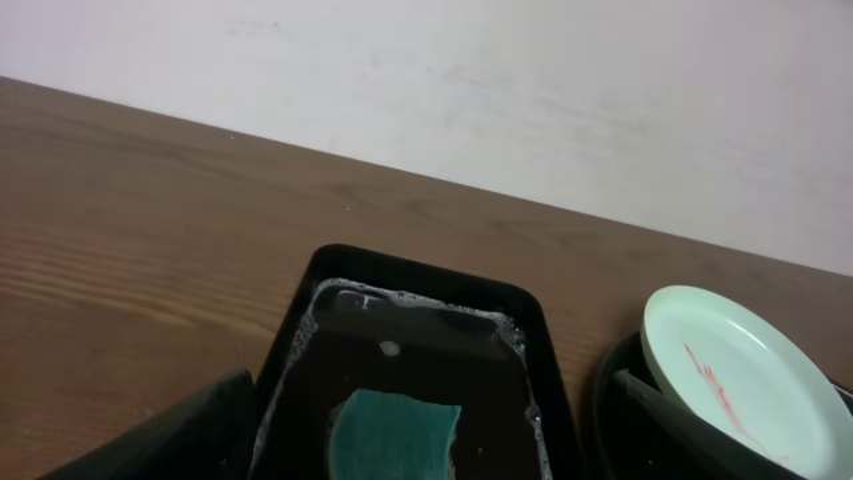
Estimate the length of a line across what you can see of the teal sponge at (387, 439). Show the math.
True size: about 6.9 cm
Endpoints: (332, 432), (449, 448)
Apparent size = sqrt((449 - 332)^2 + (448 - 432)^2) = 118 px
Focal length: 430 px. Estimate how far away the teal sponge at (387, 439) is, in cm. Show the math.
Distance from the camera = focal length * true size / apparent size = 430 * 6.9 / 118 = 25.1 cm
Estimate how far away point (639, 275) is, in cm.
53.2
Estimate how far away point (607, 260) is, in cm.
54.3
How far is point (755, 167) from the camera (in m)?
0.623
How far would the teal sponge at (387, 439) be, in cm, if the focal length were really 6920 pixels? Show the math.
Distance from the camera = focal length * true size / apparent size = 6920 * 6.9 / 118 = 404.6 cm
